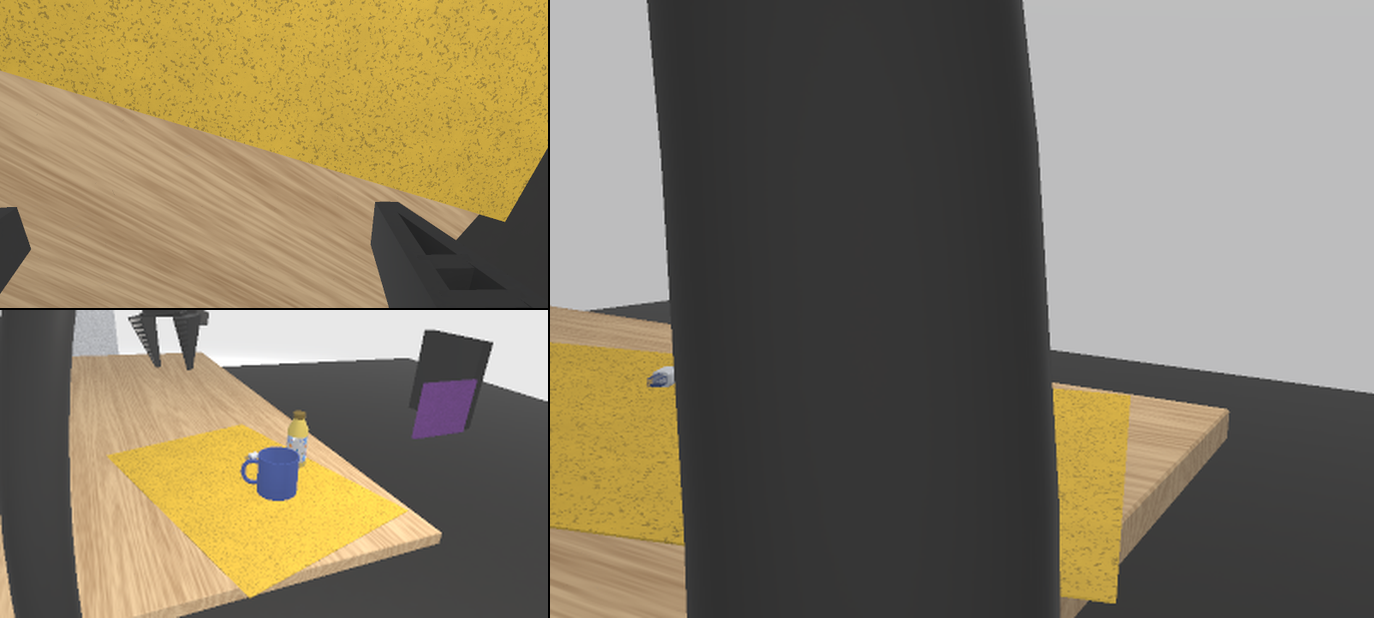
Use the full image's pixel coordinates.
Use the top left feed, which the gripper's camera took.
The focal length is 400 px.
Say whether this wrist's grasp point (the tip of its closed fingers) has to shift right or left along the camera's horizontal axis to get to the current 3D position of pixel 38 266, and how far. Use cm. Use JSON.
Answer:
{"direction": "left", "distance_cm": 21.6}

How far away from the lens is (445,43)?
1.172ft

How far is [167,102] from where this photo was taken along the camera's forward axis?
350mm

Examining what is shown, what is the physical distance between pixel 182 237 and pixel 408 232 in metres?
0.353

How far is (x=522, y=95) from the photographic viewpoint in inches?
15.02

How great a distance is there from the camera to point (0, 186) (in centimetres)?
36.0

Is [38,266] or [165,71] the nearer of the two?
[165,71]

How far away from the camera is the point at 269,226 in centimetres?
40.2

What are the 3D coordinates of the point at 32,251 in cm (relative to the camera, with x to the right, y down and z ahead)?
(-23.3, 9.4, 38.5)

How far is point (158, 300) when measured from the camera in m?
0.417

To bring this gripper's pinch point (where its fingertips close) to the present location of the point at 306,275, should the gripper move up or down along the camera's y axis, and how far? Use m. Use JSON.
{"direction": "down", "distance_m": 0.114}

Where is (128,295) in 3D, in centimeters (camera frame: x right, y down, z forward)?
(-15.0, 14.7, 41.2)

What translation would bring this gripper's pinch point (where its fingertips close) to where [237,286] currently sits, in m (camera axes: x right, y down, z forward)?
(-0.022, 0.125, 0.337)

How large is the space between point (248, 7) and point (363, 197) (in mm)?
212

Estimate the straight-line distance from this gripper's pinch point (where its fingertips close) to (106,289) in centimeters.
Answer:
37.8

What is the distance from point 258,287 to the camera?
42.5 cm

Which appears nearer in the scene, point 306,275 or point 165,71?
point 165,71

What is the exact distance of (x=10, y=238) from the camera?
0.080 metres

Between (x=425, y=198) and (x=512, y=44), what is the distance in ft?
0.545

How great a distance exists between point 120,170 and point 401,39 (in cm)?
28.1

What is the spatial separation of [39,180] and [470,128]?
16.10 inches

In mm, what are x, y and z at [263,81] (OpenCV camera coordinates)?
(-9, -64, 352)

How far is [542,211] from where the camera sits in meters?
1.388

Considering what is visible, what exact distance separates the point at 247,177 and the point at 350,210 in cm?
11.2
